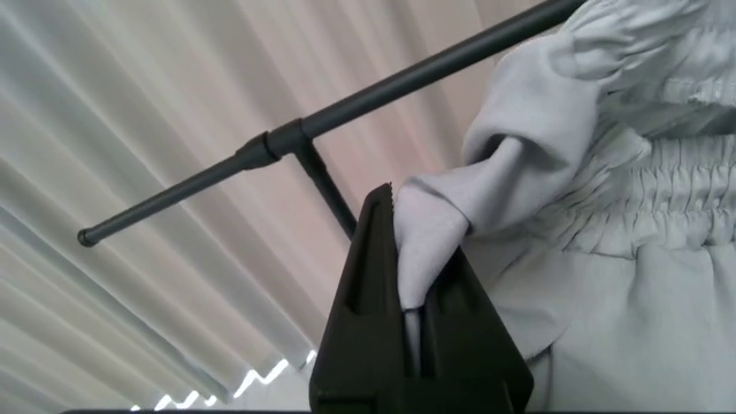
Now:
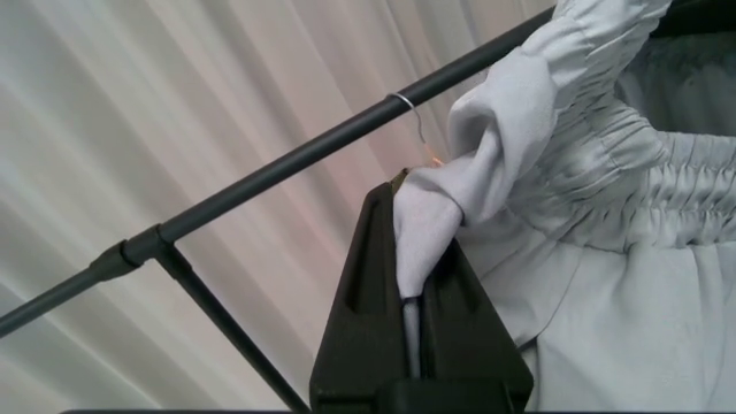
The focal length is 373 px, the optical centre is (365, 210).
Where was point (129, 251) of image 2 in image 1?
[271, 143]
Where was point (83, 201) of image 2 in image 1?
[205, 97]
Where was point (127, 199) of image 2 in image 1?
[243, 98]
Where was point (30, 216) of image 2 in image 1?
[162, 107]
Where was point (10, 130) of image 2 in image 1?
[147, 21]
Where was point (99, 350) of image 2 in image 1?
[215, 234]
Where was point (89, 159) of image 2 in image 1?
[212, 54]
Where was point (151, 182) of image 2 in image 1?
[266, 82]
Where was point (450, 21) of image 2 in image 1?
out of view
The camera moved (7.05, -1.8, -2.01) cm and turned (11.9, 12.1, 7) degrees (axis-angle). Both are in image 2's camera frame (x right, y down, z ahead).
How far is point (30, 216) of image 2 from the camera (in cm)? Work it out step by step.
Match in image 1: (162, 107)
Lens distortion: too large to triangulate
Depth ≈ 98.6 cm
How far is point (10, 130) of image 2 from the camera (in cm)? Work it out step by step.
Match in image 1: (147, 21)
Lens distortion: too large to triangulate
Depth ≈ 89.9 cm
